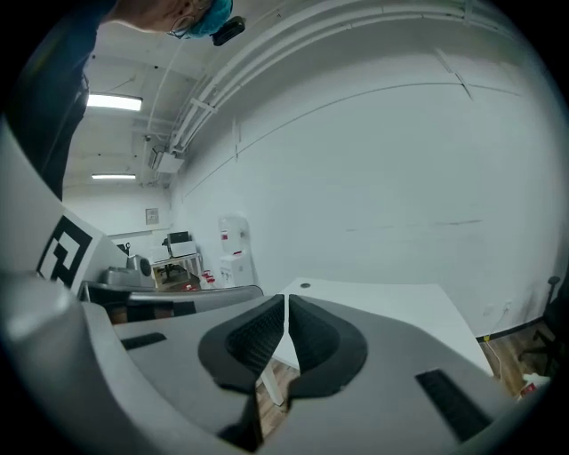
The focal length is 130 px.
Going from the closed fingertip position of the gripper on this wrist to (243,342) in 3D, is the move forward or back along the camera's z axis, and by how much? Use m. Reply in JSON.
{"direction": "back", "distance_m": 0.041}

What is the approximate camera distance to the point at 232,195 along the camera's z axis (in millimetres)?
1665

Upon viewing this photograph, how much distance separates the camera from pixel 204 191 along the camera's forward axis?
7.038 feet

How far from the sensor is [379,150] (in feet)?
2.40

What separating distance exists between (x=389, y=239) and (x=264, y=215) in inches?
44.01

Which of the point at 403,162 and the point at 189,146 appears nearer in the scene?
the point at 403,162

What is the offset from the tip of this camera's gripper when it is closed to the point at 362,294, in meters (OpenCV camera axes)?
(0.405, 0.298, 0.503)

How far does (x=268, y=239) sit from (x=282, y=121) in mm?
1211

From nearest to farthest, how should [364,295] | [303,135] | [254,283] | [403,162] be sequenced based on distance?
[364,295], [403,162], [303,135], [254,283]

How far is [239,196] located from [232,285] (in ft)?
3.44

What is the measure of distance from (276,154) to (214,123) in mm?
1770

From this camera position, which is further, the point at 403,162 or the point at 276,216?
the point at 276,216

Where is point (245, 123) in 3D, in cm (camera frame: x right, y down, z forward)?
(-51.7, -132.6, 142.6)

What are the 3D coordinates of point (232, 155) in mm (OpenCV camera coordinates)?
(-722, -977, 1604)

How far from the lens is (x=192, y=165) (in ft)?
8.06

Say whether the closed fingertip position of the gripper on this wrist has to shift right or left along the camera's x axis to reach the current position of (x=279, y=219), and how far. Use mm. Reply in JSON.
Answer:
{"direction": "left", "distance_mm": 58}

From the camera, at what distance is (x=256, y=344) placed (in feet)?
0.23

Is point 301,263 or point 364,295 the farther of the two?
point 301,263

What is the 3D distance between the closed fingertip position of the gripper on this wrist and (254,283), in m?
1.67

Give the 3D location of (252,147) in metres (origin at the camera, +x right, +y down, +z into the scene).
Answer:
(-0.383, -0.927, 1.382)

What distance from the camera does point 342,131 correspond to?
2.774ft

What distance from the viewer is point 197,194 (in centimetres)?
233.7

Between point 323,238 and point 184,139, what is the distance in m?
2.58

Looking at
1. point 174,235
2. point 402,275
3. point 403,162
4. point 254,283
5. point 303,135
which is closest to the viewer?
point 403,162

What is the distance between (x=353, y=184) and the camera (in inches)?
34.18

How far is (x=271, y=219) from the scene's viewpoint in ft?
4.36

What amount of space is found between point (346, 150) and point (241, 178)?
1194 millimetres
